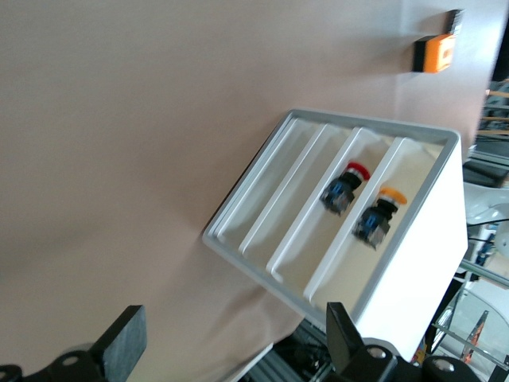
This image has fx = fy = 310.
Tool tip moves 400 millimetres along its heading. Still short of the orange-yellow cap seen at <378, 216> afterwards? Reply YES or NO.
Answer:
NO
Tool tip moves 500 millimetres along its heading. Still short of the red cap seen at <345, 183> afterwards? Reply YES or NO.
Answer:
NO
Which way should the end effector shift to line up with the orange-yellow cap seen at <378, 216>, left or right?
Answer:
right
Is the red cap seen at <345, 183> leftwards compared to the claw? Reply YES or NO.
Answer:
NO
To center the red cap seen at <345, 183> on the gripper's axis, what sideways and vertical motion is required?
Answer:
right by 138 millimetres and up by 53 millimetres
